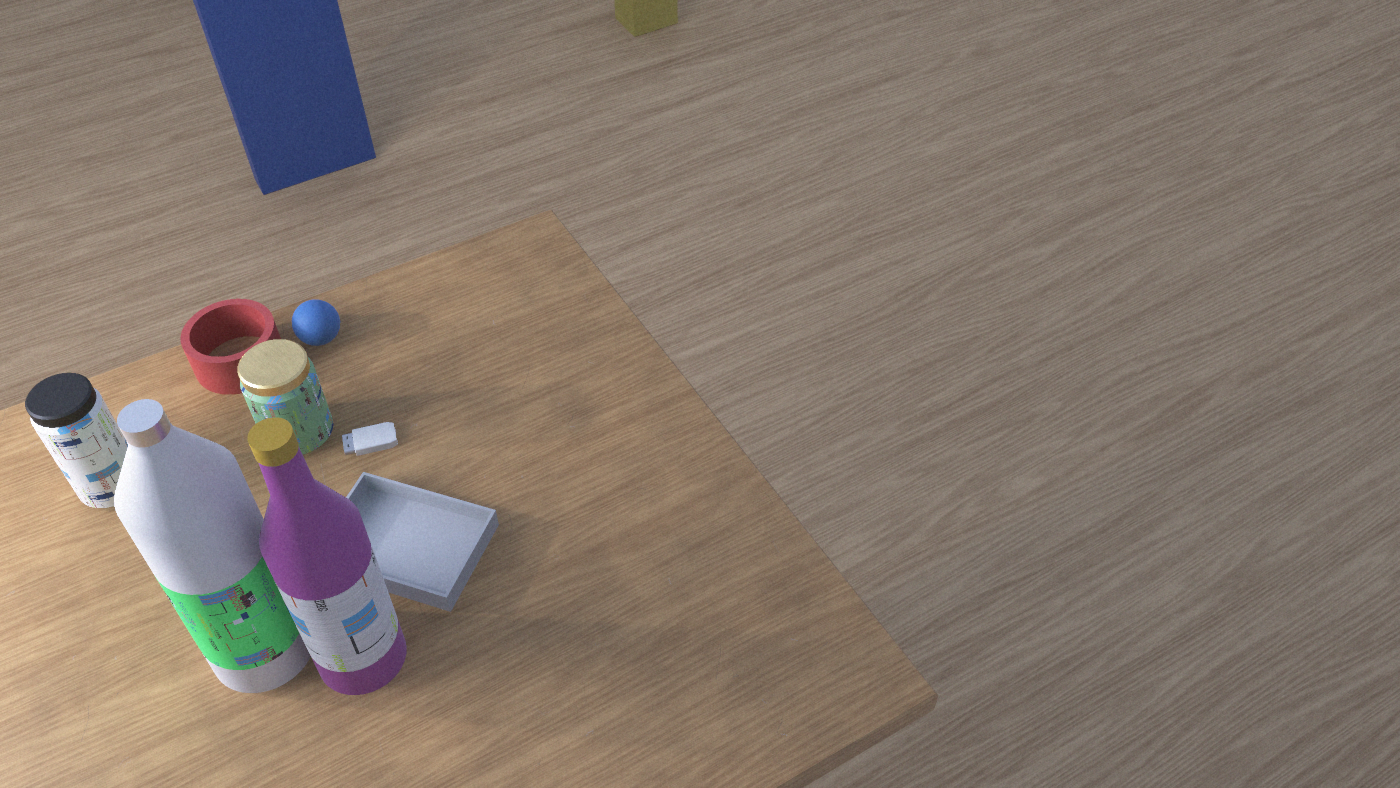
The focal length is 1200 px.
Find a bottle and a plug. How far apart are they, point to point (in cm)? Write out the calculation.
Bottle: pixel (325, 569), depth ≈ 88.3 cm
Plug: pixel (370, 439), depth ≈ 119.2 cm
Offset in the image plane ≈ 9.9 cm
Depth offset = 119.2 − 88.3 = 30.9 cm
Total distance = √(offset in the image plane² + depth offset²) = √(9.9² + 30.9²) = 32.4 cm
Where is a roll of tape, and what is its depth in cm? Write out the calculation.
Position in the image: (220, 331)
Edges: (198, 379), (254, 301)
Size in pixels = √((254 − 198)² + (379 − 301)²) = 96 px
True size ≈ 10.1 cm
Depth = focal length × true size ÷ size in pixels = 1200 × 10.1 ÷ 96 = 126.2 cm
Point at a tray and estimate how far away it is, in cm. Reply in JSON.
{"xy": [422, 538], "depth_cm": 112.1}
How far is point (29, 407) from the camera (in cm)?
105.4
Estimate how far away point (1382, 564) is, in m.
1.96
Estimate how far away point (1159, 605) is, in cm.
190.6
